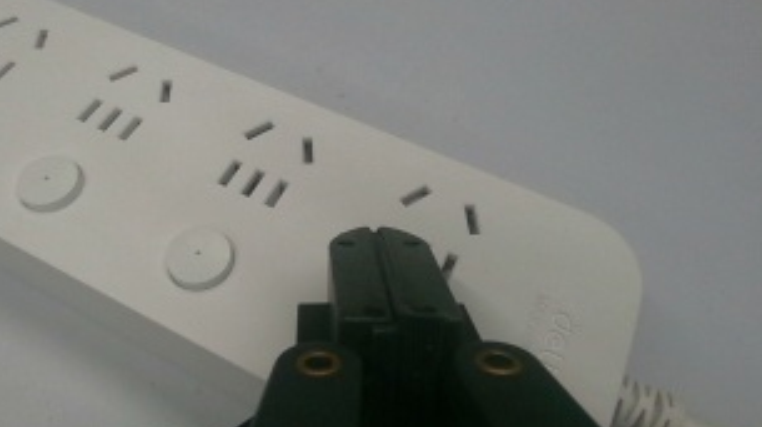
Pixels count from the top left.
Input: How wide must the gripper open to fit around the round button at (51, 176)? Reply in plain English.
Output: Side to side, the width of the round button at (51, 176) is about 1.5 cm.
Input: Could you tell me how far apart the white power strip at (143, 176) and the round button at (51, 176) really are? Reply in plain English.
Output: The real-world distance between the white power strip at (143, 176) and the round button at (51, 176) is approximately 2.1 cm.
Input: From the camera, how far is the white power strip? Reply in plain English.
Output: As far as I can tell, the white power strip is 12.7 cm from the camera.
